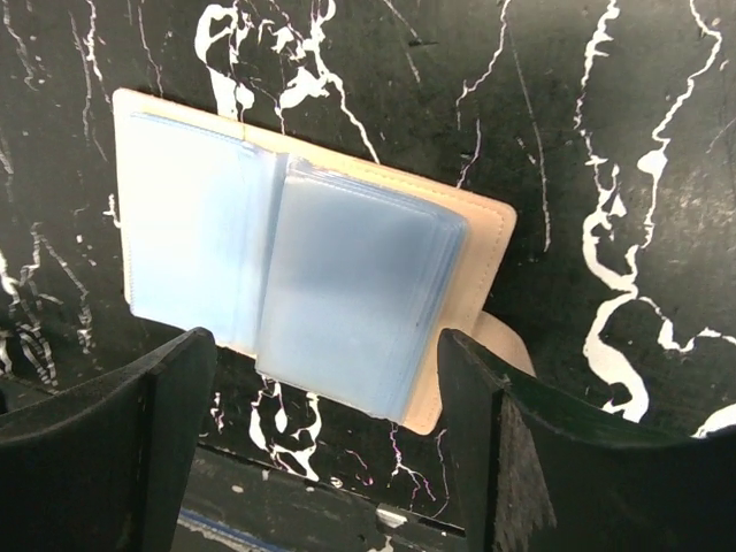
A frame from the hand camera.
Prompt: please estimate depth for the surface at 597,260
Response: 16.3 centimeters

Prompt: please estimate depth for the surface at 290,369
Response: 21.0 centimeters

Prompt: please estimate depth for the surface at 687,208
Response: 14.8 centimeters

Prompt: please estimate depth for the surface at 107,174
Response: 21.6 centimeters

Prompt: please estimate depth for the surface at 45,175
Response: 22.9 centimeters

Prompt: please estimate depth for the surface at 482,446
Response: 10.2 centimeters

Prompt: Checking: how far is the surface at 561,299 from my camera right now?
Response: 17.2 centimeters

